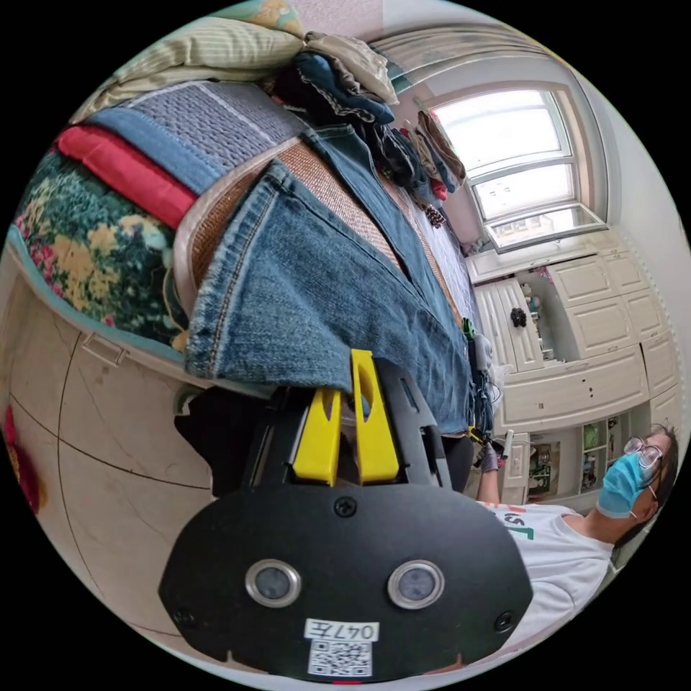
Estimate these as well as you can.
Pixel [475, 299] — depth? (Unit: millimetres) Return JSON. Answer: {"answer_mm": 2509}
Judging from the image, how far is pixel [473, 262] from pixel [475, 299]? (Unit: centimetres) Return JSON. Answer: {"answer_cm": 70.5}
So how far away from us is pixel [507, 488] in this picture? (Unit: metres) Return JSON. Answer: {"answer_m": 1.392}
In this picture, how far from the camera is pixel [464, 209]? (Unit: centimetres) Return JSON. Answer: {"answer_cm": 227.9}
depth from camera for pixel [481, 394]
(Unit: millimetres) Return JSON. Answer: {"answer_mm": 1343}
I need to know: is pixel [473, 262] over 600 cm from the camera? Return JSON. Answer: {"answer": false}
